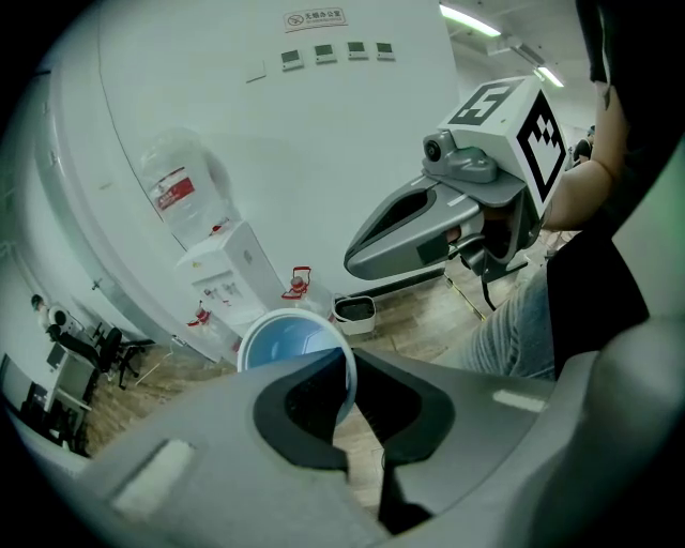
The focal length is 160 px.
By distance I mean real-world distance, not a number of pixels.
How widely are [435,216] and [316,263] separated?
2.877ft

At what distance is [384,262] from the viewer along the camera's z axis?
110mm

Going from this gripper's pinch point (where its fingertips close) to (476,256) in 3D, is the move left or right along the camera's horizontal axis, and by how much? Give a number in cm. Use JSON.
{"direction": "right", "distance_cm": 10.0}

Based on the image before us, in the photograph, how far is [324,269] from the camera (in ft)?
3.190

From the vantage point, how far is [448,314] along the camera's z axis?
1010mm

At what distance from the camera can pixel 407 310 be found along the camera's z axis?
1105 millimetres

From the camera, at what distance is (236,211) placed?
672 millimetres

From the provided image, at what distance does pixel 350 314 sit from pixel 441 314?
0.647 metres

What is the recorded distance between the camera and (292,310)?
0.105m

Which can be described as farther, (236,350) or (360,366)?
(236,350)

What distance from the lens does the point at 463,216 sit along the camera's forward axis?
0.256 feet

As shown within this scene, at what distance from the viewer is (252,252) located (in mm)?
713

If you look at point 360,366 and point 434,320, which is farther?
point 434,320

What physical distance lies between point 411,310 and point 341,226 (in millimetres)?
771

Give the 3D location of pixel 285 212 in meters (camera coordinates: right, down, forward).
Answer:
(-0.289, -0.284, 0.729)

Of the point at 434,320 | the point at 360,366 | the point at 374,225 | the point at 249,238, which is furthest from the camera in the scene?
the point at 434,320

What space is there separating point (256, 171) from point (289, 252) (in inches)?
17.14

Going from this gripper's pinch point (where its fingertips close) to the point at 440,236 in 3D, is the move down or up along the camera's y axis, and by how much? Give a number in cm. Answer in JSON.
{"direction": "up", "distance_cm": 7.5}

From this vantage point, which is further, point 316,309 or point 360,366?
point 316,309

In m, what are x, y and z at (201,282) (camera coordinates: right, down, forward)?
(-0.621, 0.047, 0.565)

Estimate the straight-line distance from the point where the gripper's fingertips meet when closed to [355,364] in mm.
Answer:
17

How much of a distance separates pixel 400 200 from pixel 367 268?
6.8 cm

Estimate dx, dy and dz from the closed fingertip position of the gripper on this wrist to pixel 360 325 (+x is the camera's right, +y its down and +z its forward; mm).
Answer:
(86, 286, 854)

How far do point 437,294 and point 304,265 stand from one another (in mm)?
1003

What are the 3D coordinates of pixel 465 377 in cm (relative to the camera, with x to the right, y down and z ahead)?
(5.0, 4.4, 5.1)

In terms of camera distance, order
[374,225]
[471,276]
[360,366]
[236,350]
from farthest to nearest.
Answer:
[471,276] > [236,350] > [374,225] > [360,366]

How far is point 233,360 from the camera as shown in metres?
0.923
